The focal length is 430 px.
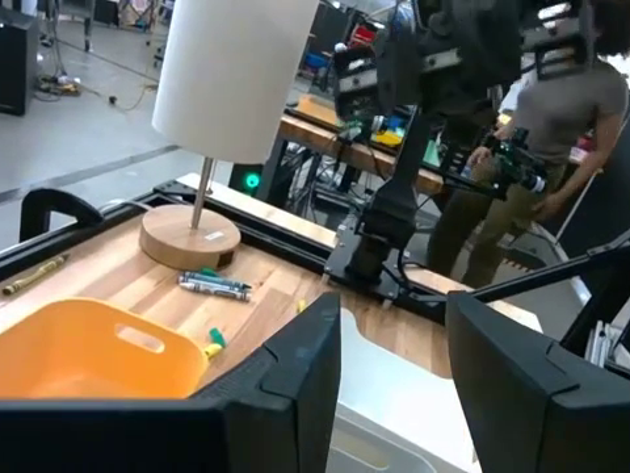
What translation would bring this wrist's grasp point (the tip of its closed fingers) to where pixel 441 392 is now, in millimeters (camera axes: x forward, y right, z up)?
(334, 115, -147)

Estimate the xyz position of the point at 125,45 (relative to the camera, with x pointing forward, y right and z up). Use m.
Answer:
(5.728, -2.422, 2.459)

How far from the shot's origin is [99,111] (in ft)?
12.270

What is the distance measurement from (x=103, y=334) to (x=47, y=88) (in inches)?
161.34

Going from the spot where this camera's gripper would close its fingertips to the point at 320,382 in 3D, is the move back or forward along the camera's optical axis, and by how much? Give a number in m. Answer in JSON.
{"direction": "back", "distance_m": 0.032}

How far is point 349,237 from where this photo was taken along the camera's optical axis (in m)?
0.798

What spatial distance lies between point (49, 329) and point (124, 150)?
3072mm

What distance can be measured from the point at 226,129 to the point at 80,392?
0.316 metres

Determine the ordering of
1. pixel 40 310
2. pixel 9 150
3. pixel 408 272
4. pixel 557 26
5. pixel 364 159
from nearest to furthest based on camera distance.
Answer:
pixel 557 26
pixel 40 310
pixel 408 272
pixel 364 159
pixel 9 150

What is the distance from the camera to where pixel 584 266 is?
59.3cm

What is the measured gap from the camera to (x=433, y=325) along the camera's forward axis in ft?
2.217

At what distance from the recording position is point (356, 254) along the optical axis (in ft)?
2.296

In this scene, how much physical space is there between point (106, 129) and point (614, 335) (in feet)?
11.750

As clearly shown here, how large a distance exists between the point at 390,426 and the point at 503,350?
32.3cm

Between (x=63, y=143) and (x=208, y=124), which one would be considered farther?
(x=63, y=143)

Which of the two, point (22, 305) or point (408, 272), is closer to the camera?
point (22, 305)

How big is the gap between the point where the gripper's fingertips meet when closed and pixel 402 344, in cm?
52.6

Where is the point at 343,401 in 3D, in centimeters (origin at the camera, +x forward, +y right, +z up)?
(37.1, 2.5, -14.5)

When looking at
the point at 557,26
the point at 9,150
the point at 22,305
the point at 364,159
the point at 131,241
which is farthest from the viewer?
the point at 9,150

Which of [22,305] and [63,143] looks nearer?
[22,305]

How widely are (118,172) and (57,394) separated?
2.700 m

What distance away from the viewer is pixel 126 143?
329.5 cm

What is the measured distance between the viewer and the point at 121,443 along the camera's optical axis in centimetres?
3.7

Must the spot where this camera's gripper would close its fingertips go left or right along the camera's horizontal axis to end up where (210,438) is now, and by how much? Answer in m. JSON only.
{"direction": "left", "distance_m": 0.030}

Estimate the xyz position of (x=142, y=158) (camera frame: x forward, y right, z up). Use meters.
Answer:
(3.138, -1.208, 0.551)

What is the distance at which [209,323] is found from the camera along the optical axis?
0.530 metres

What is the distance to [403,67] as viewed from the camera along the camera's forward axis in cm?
30.8
